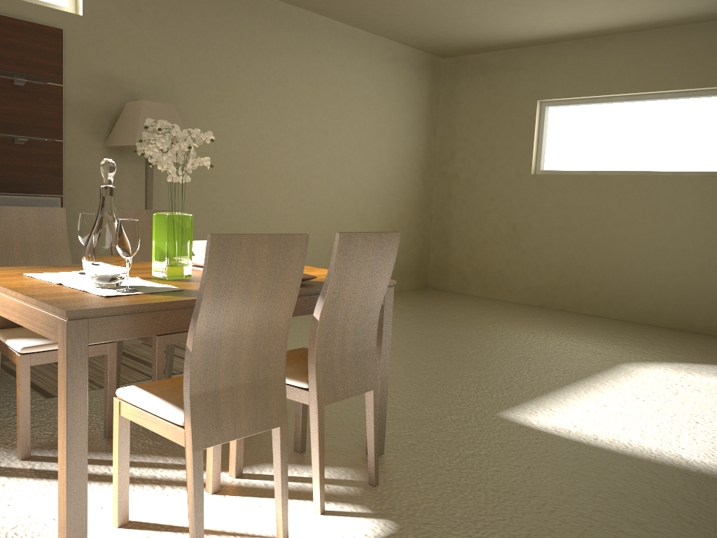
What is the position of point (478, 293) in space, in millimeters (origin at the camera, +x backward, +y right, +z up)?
(-7802, 1509, -312)

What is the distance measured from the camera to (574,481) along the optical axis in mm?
2617

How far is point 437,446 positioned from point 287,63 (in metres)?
4.45

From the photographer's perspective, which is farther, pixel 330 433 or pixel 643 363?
pixel 643 363

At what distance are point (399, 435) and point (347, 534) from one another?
955 millimetres

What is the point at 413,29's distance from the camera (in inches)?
264

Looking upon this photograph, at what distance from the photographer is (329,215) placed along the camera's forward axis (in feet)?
22.4

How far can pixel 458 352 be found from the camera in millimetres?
4818

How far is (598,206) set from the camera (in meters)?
6.73

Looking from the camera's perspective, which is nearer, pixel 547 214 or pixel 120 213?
pixel 120 213

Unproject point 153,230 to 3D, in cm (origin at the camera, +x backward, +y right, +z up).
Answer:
(-240, -79, 15)

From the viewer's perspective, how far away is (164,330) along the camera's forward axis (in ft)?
6.27

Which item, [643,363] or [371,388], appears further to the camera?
[643,363]

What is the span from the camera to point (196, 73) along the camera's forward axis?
5.42 metres

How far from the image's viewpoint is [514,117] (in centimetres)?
735

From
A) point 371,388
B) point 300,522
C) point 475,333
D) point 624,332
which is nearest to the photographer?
point 300,522

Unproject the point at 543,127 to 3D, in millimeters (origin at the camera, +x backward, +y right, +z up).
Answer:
(-7216, 2152, 1640)

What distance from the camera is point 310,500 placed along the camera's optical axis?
2331 mm

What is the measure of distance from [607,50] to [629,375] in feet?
12.6

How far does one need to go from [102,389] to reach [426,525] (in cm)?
213

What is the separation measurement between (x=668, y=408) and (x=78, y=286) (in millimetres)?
3307

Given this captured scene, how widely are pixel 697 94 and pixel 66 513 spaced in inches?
256

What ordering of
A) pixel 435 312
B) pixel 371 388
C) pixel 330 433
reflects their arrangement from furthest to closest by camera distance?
pixel 435 312 > pixel 330 433 > pixel 371 388
